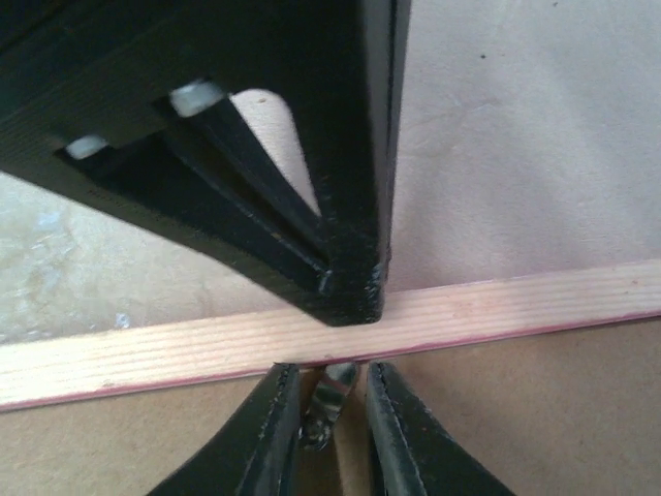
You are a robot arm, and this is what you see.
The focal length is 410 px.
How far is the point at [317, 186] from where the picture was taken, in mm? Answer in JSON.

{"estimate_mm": 57}

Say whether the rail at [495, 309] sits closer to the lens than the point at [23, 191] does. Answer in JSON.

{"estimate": true}

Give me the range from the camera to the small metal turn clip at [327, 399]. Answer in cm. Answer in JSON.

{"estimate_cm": 9.8}

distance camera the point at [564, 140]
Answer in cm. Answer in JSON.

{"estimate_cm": 14.5}

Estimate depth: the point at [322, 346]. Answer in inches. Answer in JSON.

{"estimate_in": 4.0}

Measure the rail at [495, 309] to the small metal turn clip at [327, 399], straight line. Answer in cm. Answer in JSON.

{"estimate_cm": 4.9}

